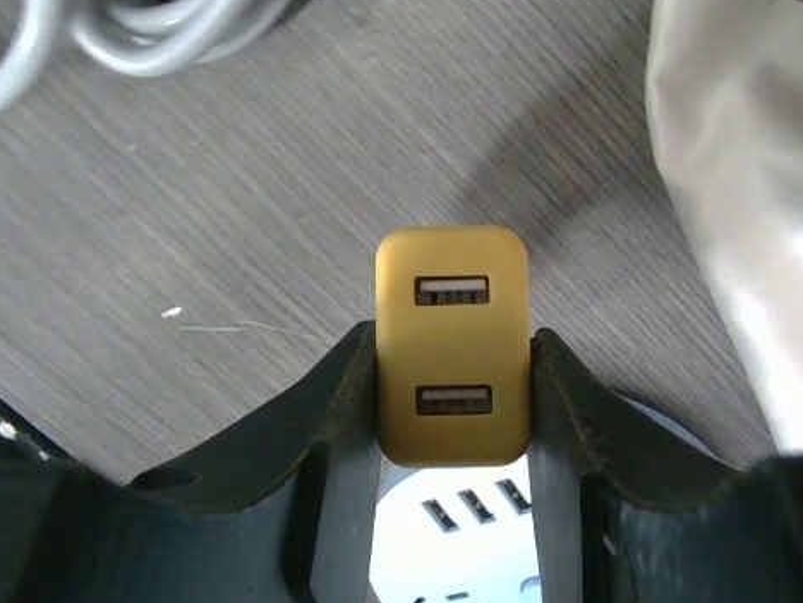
- Camera distance of the yellow plug @ (453, 358)?
- 12.3 centimeters.
